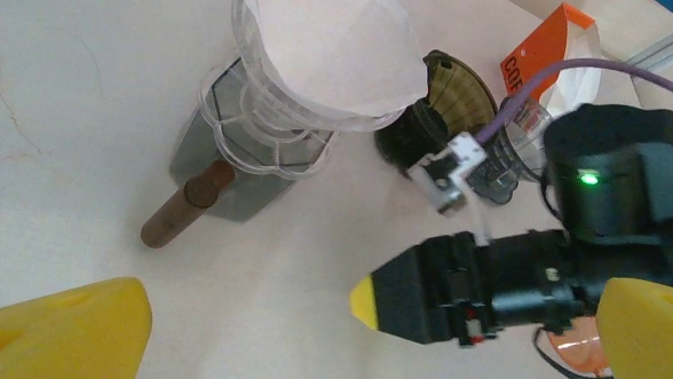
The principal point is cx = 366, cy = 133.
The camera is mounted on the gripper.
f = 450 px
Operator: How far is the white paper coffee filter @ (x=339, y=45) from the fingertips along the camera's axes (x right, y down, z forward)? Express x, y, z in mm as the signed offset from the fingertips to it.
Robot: (-15, -78, 125)
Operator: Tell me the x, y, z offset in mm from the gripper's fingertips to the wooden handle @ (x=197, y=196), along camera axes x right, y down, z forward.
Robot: (-92, -1, 146)
